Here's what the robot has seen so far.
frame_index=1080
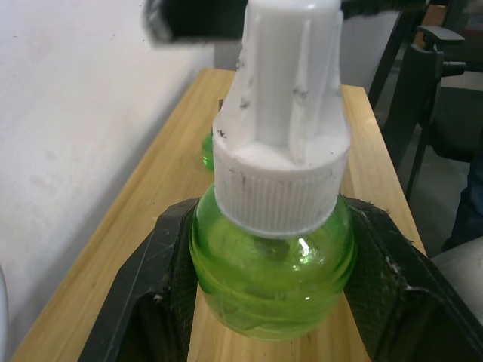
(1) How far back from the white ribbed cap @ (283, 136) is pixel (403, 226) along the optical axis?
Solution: around 21.2 centimeters
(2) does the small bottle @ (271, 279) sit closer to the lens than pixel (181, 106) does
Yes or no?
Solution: yes
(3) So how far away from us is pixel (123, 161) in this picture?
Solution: around 31.9 centimeters
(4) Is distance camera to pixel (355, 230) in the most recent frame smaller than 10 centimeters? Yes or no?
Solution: yes
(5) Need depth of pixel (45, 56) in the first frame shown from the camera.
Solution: around 20.4 centimeters
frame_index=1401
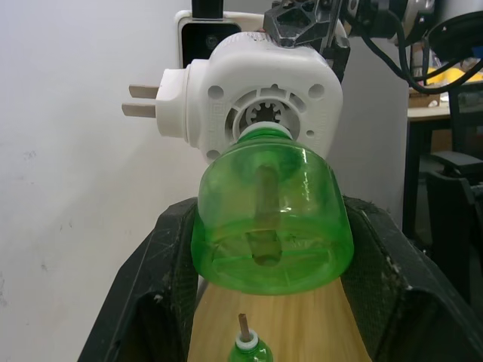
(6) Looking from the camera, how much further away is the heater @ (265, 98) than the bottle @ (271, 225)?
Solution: around 4.0 centimeters
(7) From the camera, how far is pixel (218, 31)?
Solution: around 18.7 centimeters
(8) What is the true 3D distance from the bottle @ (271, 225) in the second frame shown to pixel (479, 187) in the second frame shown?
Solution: around 96.7 centimeters
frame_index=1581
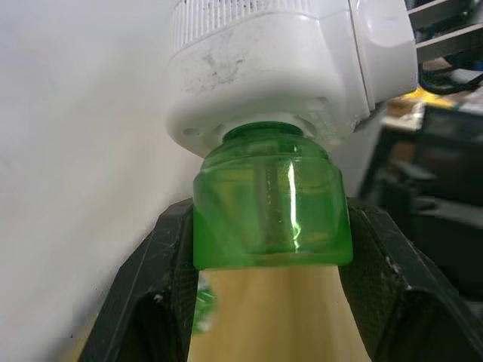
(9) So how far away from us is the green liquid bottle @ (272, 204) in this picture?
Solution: around 6.6 centimeters
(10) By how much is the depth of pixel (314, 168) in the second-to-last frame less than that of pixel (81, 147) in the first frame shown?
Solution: 17.3 centimeters
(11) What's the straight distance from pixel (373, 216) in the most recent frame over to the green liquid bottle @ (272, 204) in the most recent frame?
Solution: around 2.6 centimeters
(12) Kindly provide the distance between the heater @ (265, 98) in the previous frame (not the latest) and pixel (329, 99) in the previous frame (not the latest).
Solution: around 2.4 centimeters
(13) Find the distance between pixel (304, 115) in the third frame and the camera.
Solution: around 7.6 centimeters
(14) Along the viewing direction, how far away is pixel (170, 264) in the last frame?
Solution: around 6.1 centimeters
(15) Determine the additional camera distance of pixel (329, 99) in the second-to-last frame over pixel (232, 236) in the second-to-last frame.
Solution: around 3.8 centimeters
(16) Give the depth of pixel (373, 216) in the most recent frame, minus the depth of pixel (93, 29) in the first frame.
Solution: -18.1 centimeters
